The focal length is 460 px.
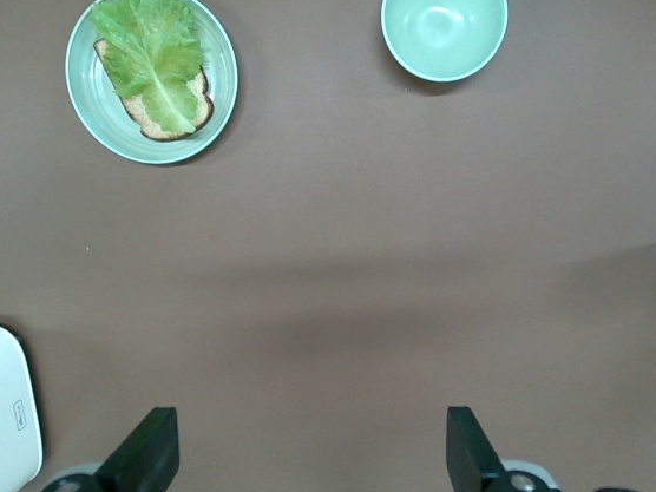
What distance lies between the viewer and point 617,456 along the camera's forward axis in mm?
614

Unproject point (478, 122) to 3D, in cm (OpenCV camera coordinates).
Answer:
(18.3, -15.0, 54.7)

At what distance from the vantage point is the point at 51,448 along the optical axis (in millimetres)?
647

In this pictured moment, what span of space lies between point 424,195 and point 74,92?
432 millimetres

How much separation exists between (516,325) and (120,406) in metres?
0.54

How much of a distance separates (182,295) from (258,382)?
6.08 inches

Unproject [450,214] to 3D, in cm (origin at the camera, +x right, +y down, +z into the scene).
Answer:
(15.3, -4.0, 56.8)

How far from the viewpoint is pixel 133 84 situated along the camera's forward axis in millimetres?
525

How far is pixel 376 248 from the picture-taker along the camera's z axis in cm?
57.9

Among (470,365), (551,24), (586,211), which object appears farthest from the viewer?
(470,365)

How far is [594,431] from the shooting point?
61.0cm

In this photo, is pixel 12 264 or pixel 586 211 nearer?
pixel 586 211

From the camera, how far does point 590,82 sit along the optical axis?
534 mm

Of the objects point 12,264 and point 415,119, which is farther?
point 12,264

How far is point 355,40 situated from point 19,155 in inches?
17.29

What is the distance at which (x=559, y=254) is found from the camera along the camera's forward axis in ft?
1.87

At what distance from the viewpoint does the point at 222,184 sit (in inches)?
22.56

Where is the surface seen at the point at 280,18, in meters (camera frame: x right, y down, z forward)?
(-0.056, -0.268, 0.536)

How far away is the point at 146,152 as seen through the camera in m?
0.56

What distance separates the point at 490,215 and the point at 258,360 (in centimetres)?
35.4

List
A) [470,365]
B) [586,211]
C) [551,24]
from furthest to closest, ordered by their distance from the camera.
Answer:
1. [470,365]
2. [586,211]
3. [551,24]

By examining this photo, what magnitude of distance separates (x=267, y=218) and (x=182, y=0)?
266 millimetres

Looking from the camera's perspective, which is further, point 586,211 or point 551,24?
point 586,211
